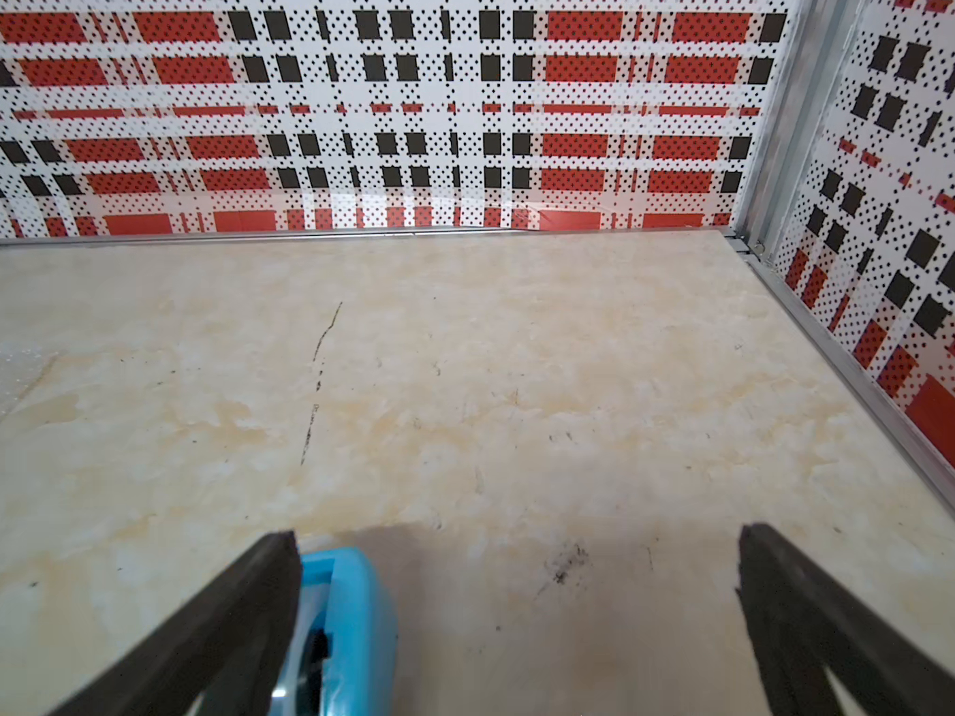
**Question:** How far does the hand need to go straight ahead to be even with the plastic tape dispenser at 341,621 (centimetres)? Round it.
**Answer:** 4 centimetres

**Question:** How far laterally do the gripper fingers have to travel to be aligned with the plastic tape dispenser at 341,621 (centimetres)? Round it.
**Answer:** left 6 centimetres

